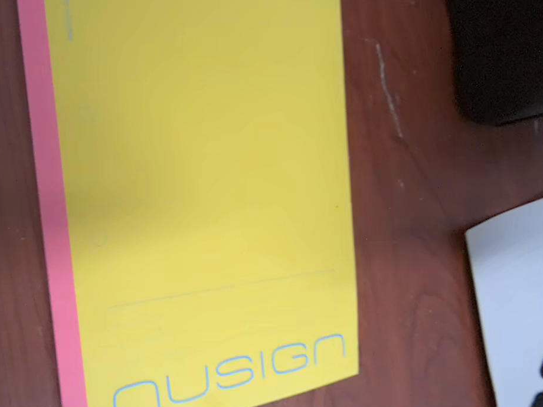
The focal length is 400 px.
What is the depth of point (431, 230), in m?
0.242
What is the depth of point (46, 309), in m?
0.161
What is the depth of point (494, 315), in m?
0.262
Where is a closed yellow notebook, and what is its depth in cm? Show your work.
Position in the image: (207, 152)
Opposite edges: (40, 174), (347, 140)
Span in the image = √((347 - 40)² + (174 - 140)²) = 309 px
Physical span ≈ 15.4 cm
Distance from the camera = focal length × physical span / span in the image = 400 × 15.4 / 309 = 19.9 cm
